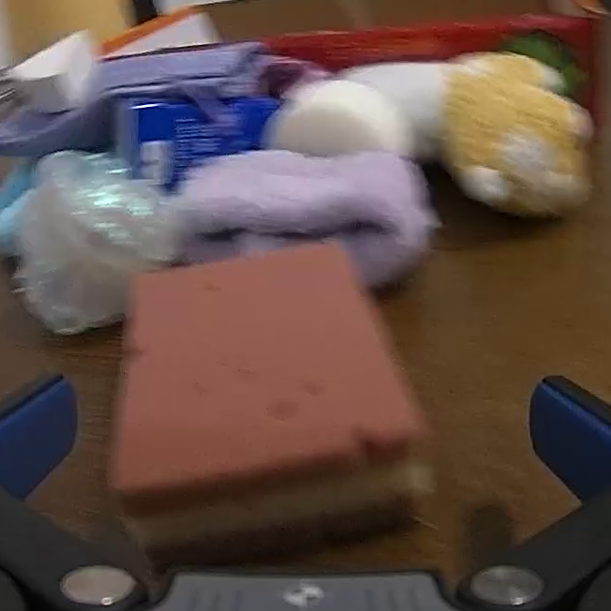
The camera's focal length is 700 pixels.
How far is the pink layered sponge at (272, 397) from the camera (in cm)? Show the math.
Actual span ≈ 7.0 cm
Opposite edges: (112, 428), (405, 373)
Span in the image = sqrt((405 - 112)^2 + (428 - 373)^2) = 298 px
Depth = focal length * actual span / span in the image = 700 * 7.0 / 298 = 16.4 cm
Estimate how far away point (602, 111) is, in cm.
40.4
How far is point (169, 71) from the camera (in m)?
0.306
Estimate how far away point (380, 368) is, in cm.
16.1
